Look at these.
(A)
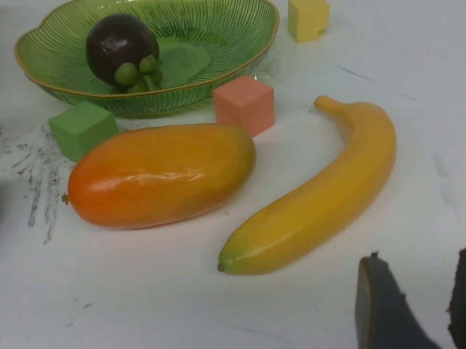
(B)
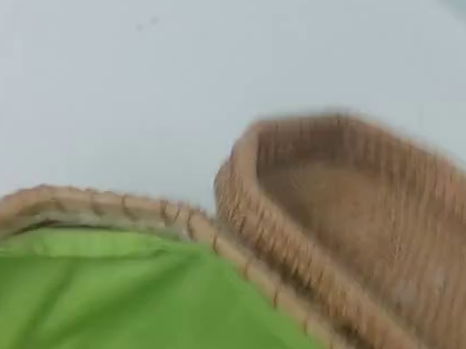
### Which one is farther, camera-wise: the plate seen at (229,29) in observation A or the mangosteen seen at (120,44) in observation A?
The plate

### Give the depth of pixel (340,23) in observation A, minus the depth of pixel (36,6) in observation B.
-6.5in

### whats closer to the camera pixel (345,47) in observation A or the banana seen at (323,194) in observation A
The banana seen at (323,194) in observation A

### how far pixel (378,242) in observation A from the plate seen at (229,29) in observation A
12.1in

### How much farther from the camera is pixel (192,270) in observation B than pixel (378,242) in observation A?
4.0in

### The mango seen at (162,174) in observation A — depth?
10.3in

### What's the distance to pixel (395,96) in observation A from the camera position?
15.1in

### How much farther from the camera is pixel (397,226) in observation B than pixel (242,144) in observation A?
8.1in

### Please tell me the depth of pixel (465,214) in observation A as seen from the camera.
11.0in

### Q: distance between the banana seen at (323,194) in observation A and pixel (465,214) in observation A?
3.9in

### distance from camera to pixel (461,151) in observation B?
24.0in

